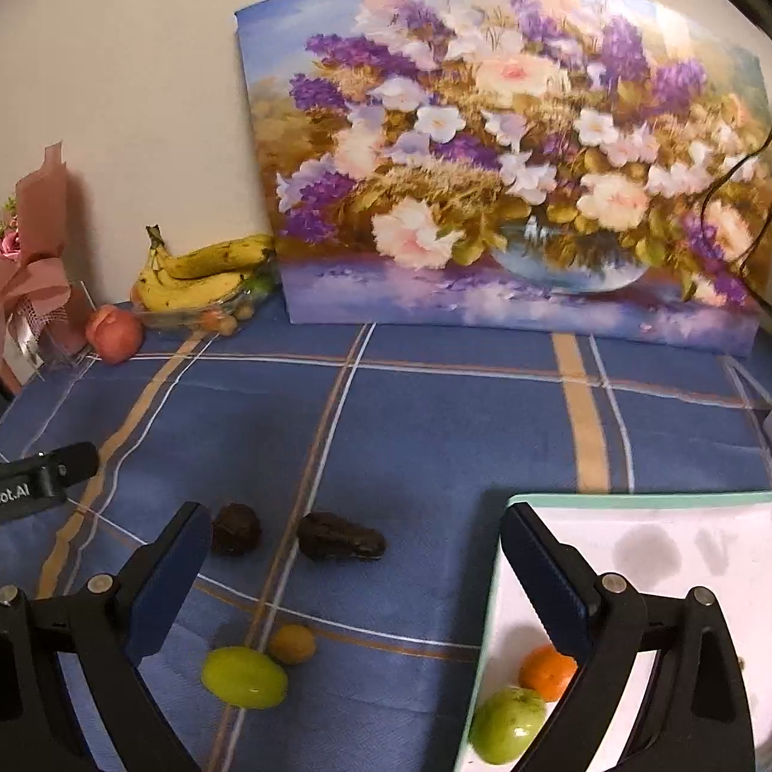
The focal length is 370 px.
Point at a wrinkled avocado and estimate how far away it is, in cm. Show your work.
Pixel: (326, 536)
Edges: (297, 535), (382, 535)
Size in pixels = 382 - 297 = 85 px
True size: about 5.1 cm
Distance = focal length * true size / size in pixels = 370 * 5.1 / 85 = 22.2 cm
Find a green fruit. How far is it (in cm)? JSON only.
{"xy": [242, 678], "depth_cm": 15.2}
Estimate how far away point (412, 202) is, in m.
0.30
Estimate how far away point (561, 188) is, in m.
0.25
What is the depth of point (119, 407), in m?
0.38
